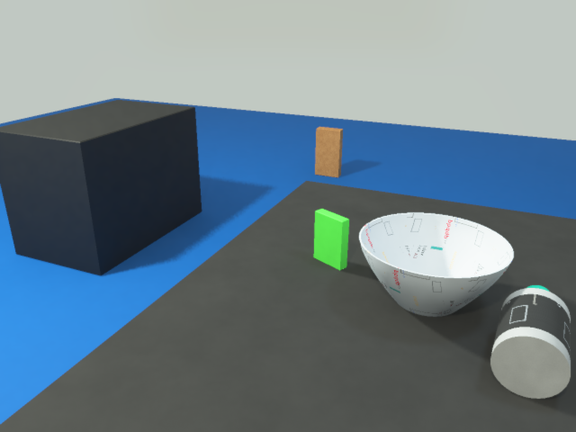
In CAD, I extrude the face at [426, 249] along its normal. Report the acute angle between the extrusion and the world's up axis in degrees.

approximately 56 degrees

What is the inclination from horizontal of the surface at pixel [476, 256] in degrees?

approximately 59 degrees

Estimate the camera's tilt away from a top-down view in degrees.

approximately 67 degrees

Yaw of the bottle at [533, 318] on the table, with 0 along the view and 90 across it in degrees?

approximately 27 degrees

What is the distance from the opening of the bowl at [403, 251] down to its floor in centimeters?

approximately 6.9 cm

